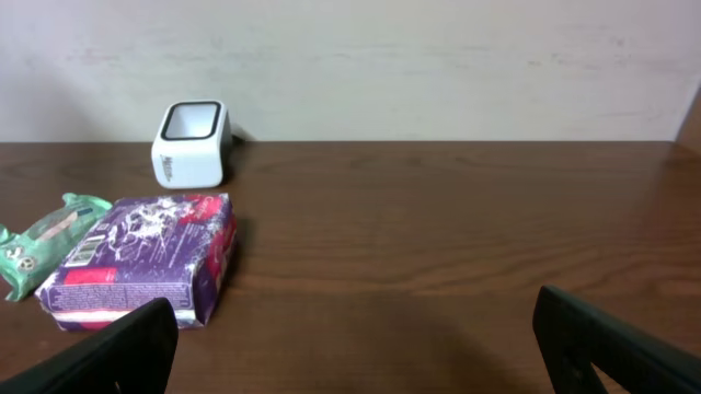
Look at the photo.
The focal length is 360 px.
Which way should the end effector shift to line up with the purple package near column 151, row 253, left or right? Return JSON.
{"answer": "left"}
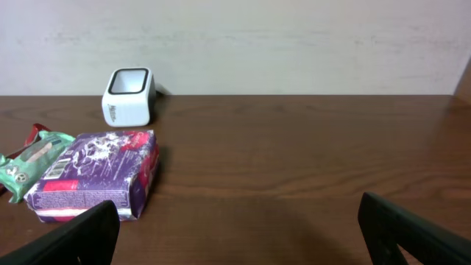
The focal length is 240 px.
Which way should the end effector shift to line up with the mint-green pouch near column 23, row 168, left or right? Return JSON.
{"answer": "left"}
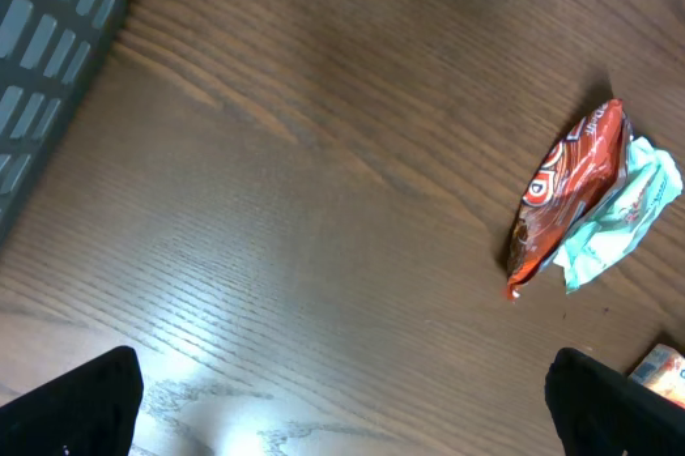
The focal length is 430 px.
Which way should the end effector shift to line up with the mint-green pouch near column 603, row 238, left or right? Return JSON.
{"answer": "right"}
